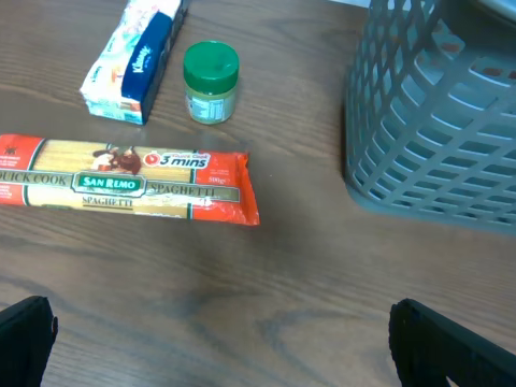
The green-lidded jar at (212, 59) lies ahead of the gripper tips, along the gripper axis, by 14.2 inches.
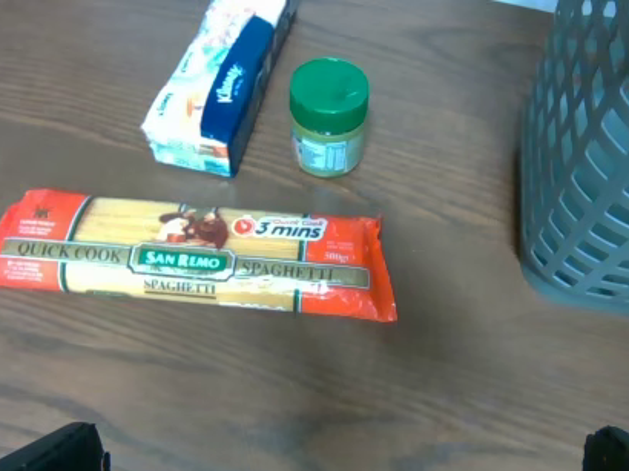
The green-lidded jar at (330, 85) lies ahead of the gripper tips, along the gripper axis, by 14.1 inches.
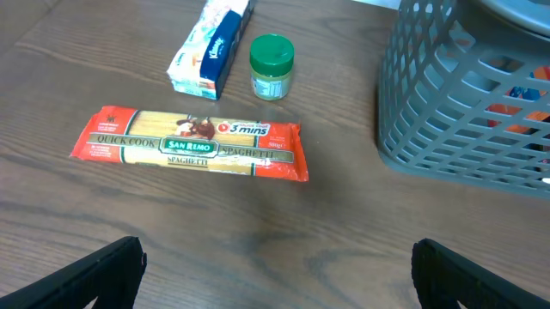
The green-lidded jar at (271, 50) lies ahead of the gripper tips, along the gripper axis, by 14.2 inches.
